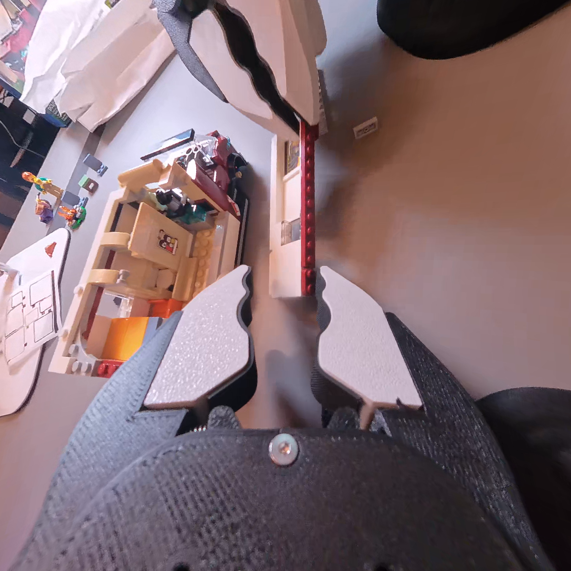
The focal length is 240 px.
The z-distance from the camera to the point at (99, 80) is 37 centimetres.
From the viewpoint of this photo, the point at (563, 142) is 12 centimetres away.
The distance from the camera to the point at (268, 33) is 12 centimetres.
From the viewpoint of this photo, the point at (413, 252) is 13 centimetres away.
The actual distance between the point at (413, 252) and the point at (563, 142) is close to 9 centimetres.
